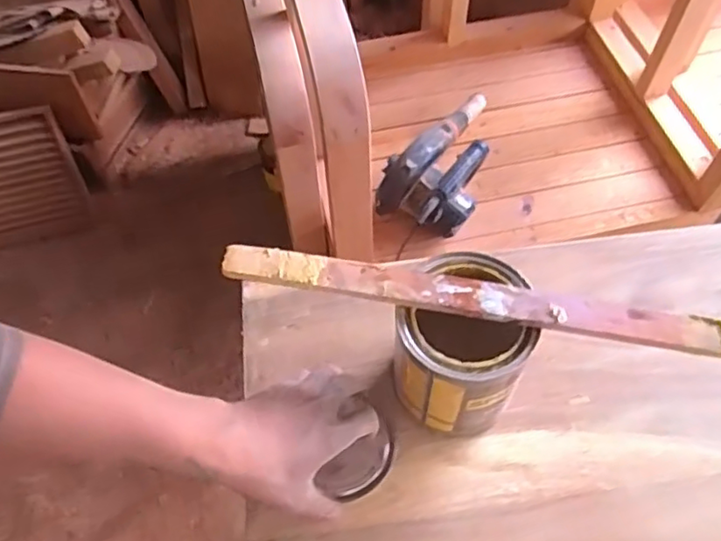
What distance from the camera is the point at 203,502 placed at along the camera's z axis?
4.097 ft

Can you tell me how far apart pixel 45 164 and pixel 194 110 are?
0.453 m

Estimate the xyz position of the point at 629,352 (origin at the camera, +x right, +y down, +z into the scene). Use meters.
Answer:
(0.248, 0.075, 0.564)

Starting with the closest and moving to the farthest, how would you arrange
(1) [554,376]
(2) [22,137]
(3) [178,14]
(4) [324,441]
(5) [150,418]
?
(5) [150,418]
(4) [324,441]
(1) [554,376]
(2) [22,137]
(3) [178,14]

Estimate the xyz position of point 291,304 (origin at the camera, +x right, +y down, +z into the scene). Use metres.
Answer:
(-0.067, 0.033, 0.599)

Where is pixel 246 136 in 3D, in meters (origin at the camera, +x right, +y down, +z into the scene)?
(-0.336, -0.395, 1.818)

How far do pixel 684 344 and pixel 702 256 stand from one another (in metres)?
0.241

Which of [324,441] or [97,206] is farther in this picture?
[97,206]

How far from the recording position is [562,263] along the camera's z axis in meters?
0.621

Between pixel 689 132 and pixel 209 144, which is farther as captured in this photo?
pixel 209 144

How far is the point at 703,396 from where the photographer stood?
1.777ft

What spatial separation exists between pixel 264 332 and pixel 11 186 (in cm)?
128.5

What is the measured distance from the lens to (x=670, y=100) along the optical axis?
1.308m

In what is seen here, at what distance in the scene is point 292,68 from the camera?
0.937m

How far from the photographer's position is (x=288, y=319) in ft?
1.943

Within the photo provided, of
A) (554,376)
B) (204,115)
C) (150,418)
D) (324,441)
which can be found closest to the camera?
(150,418)

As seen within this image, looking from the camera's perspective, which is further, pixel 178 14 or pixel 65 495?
pixel 178 14

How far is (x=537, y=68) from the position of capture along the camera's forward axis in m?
1.436

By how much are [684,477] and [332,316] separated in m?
0.334

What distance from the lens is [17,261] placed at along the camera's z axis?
161.2 cm

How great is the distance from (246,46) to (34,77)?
551 millimetres

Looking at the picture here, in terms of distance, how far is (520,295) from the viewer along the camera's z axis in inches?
17.37

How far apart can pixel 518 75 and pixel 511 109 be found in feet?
0.363
